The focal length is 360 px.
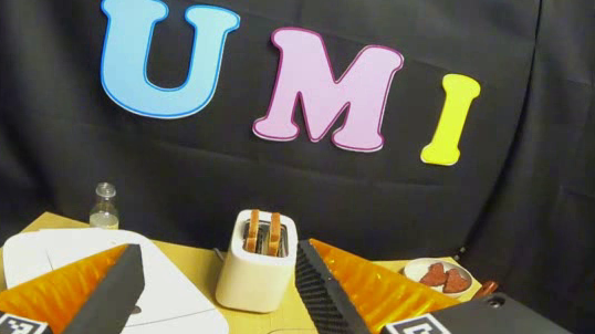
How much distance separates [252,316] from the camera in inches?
25.61

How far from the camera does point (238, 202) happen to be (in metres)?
0.832

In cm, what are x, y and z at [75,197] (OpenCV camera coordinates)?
(-52.4, 11.2, 74.0)

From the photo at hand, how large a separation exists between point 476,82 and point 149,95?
0.827 metres

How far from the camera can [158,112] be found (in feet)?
2.412

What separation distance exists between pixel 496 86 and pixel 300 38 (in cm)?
56.6

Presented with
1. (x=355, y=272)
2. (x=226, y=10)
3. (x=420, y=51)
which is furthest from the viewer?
(x=420, y=51)

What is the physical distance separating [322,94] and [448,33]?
0.387 metres

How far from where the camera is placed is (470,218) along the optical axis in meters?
0.944

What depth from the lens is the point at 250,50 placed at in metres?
0.740

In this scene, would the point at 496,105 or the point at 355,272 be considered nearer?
the point at 355,272

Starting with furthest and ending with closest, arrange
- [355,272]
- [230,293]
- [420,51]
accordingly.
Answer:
[420,51] → [230,293] → [355,272]

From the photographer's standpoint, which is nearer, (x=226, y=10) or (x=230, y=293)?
(x=230, y=293)

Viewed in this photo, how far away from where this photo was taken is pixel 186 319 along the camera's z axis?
0.365 meters

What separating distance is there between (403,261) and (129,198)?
28.94 inches

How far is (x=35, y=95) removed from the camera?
0.626 m

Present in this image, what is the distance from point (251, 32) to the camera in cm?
72.8

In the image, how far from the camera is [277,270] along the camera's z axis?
59.4 cm

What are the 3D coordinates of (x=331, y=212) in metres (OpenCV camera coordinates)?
(0.085, 0.130, 0.865)

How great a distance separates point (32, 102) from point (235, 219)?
0.576 meters

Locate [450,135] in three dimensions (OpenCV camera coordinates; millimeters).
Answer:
(401, -69, 861)

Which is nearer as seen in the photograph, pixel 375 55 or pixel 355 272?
pixel 355 272

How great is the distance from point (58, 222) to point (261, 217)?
503 mm
